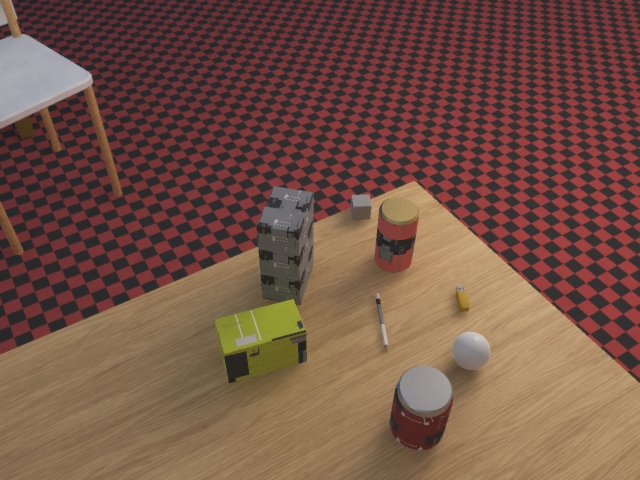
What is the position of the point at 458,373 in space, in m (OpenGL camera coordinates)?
(0.209, -0.202, -0.957)

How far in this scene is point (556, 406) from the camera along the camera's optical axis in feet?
3.013

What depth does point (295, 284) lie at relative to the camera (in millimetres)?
1012

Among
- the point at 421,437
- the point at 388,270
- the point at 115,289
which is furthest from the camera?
the point at 115,289

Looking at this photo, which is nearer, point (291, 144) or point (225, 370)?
point (225, 370)

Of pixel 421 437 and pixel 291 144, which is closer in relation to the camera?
pixel 421 437

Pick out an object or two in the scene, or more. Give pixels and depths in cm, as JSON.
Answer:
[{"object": "pencil", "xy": [381, 321], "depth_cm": 101.6}, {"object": "cube", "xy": [360, 207], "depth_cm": 116.9}, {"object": "plug", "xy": [462, 299], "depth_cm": 104.0}, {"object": "box", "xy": [261, 340], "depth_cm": 90.4}]

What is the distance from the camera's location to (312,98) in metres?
2.647

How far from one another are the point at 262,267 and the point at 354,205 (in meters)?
0.253

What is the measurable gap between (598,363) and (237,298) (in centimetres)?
57.9

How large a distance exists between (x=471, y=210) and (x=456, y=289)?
1.152 metres

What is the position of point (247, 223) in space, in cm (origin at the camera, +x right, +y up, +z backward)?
(-24.2, 5.5, -211.3)

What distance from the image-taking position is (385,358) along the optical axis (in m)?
0.975

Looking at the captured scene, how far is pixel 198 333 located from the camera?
1006mm

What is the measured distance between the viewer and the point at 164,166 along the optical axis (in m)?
2.323

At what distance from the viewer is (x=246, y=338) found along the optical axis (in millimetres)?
906

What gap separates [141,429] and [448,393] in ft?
1.405

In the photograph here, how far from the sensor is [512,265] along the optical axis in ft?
6.518
